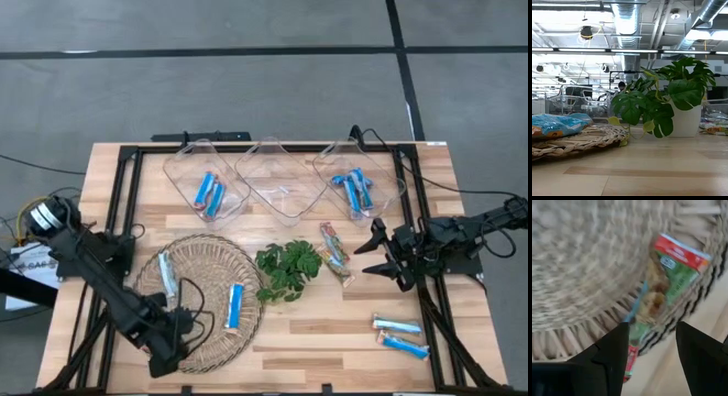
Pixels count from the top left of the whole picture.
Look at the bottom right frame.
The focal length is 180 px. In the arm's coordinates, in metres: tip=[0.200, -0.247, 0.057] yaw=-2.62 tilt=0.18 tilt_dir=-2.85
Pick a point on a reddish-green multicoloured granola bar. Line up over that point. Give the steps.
Reddish-green multicoloured granola bar: pixel (672, 276)
Going straight down, the gripper lands at: (636, 295)
Offset right in the picture ~ 0.028 m
Offset up in the picture ~ 0.019 m
Picture right, in the arm's axes = (cos(yaw), sin(yaw)) = (cos(-2.62), sin(-2.62)) = (-0.867, -0.498)
Picture up, in the arm's axes = (-sin(yaw), cos(yaw)) = (0.498, -0.867)
Move = offset right * picture right + offset up * picture up = 0.028 * (-0.867, -0.498) + 0.019 * (0.498, -0.867) = (-0.015, -0.030) m
Target = tip + move = (0.200, -0.247) + (-0.015, -0.030) = (0.185, -0.277) m
Distance to move = sqrt((-0.015)**2 + (-0.030)**2) = 0.034 m
Already lined up (within 0.02 m)? 0.034 >= 0.02, so no
